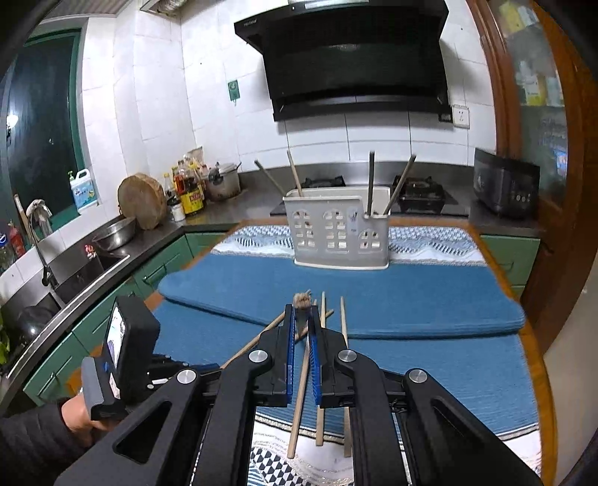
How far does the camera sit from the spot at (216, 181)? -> 108.1 centimeters
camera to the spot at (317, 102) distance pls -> 96.9 centimeters
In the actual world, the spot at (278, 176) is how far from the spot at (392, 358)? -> 118.6 centimeters
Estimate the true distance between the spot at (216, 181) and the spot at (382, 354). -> 109.0 centimeters
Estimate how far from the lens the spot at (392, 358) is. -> 25.8 centimeters
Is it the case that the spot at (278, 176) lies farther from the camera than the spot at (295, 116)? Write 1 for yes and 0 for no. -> 1
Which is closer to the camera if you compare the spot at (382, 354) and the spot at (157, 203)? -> the spot at (382, 354)
